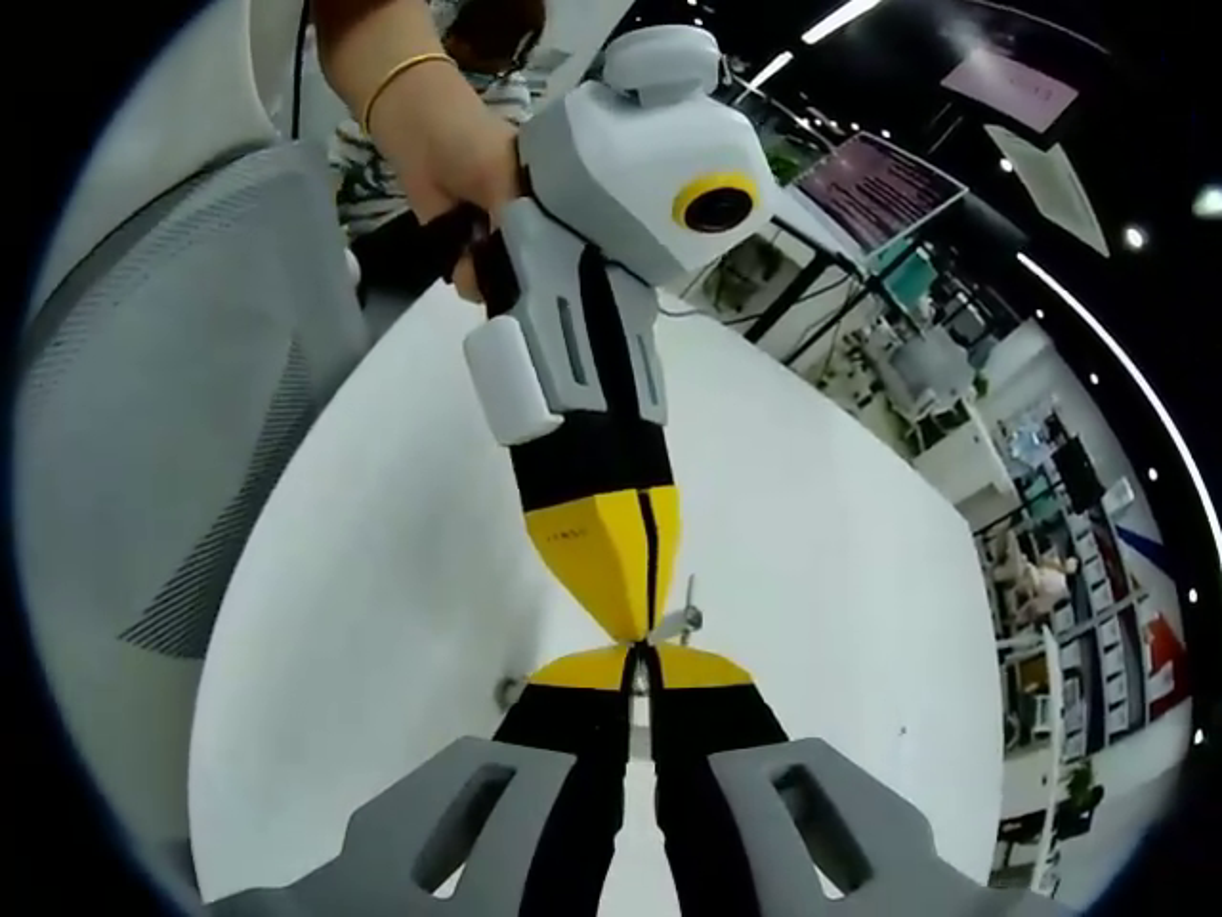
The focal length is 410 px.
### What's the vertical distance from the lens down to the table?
21.8 centimetres

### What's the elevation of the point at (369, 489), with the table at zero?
0.0 centimetres

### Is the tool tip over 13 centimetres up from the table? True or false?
false

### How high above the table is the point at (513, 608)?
0.0 centimetres

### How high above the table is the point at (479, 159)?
17.4 centimetres

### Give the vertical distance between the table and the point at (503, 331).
15.5 centimetres

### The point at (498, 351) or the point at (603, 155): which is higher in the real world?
the point at (603, 155)

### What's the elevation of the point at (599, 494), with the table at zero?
13.9 centimetres

